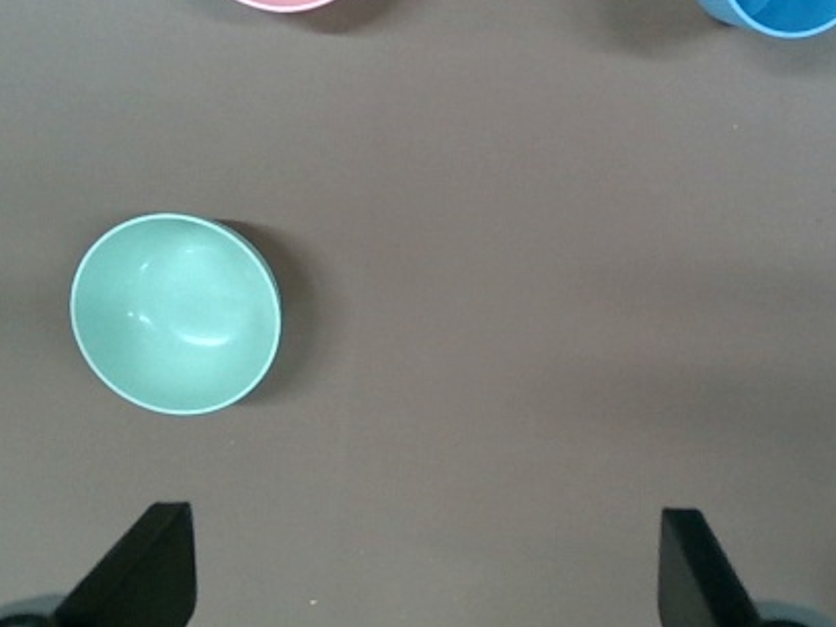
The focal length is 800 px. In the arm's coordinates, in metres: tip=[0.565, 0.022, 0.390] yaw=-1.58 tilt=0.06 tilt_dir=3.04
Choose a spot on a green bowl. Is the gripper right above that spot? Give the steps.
Green bowl: at (175, 296)
Where the gripper would land: (468, 221)
Error right in the image: about -0.207 m
Error up in the image: about -0.049 m
Image right, in the arm's axes = (cos(yaw), sin(yaw)) = (cos(-1.58), sin(-1.58)) = (-0.009, -1.000)
Image up, in the arm's axes = (-sin(yaw), cos(yaw)) = (1.000, -0.009)
Move = error right * image right + error up * image up = -0.207 * (-0.009, -1.000) + (-0.049) * (1.000, -0.009) = (-0.047, 0.207) m
Goal = tip + move = (0.565, 0.022) + (-0.047, 0.207) = (0.518, 0.229) m
Distance to move = sqrt((-0.047)^2 + 0.207^2) = 0.212 m
Lined up (within 0.02 m)? 0.212 >= 0.02, so no
